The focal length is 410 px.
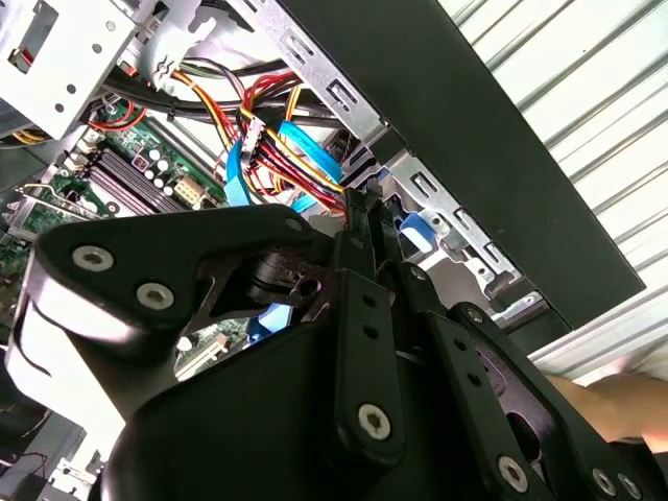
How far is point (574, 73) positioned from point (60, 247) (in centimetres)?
34.5

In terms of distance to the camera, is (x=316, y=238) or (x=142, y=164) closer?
(x=316, y=238)

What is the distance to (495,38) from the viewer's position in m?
0.290

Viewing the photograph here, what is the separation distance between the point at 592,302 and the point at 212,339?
1.124 ft

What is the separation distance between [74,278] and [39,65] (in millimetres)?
134

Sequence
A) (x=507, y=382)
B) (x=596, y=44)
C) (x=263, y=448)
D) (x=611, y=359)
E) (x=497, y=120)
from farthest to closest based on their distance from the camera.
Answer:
(x=611, y=359) → (x=596, y=44) → (x=497, y=120) → (x=507, y=382) → (x=263, y=448)

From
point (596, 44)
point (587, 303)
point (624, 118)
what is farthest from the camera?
point (624, 118)

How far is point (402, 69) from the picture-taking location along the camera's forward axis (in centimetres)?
14.2

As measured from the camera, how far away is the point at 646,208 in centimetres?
35.0

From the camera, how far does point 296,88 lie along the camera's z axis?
0.773 ft

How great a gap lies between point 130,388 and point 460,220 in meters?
0.141

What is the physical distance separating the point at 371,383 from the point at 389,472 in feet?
0.045

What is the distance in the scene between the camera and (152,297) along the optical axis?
70mm

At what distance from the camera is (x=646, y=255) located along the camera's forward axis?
37.2 centimetres

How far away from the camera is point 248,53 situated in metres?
0.298

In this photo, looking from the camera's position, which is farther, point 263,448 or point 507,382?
point 507,382

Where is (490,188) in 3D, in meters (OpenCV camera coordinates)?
(0.062, -0.024, 0.162)

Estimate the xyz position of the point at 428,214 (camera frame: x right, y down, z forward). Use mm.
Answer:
(42, -15, 184)

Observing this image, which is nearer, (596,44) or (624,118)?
(596,44)

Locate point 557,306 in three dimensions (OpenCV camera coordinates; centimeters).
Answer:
(10.4, 2.7, 18.9)

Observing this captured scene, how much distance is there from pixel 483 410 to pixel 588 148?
1.068 feet

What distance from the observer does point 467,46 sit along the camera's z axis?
5.37 inches

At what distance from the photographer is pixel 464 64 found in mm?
139
